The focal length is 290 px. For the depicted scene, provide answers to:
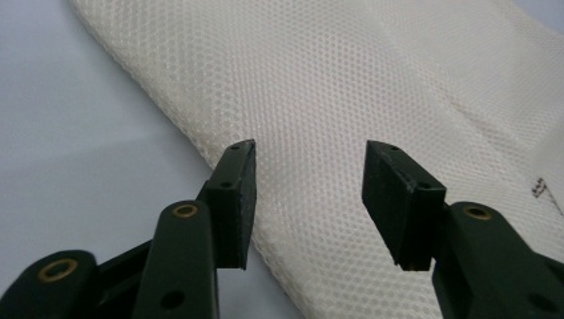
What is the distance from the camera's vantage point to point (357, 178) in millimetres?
172

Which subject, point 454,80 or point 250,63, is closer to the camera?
point 250,63

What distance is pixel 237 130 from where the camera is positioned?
158 millimetres

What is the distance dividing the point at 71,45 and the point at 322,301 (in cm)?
17.9

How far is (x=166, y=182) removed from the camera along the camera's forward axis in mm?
138

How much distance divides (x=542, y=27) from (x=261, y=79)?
1.162 ft

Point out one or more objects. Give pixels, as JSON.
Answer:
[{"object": "mesh", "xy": [399, 80]}]

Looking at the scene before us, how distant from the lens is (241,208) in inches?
3.10

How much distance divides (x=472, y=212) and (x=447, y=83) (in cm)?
20.5

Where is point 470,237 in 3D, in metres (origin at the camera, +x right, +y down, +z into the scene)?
(0.041, 0.017, 0.062)

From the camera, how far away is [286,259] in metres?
0.139

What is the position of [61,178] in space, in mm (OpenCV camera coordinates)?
(-95, 8, 123)

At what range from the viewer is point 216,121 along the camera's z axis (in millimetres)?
156

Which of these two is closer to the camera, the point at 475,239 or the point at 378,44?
the point at 475,239

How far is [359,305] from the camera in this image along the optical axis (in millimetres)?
127

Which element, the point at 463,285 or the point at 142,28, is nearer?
the point at 463,285

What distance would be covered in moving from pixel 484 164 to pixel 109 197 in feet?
0.805

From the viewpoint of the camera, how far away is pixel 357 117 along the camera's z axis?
193mm
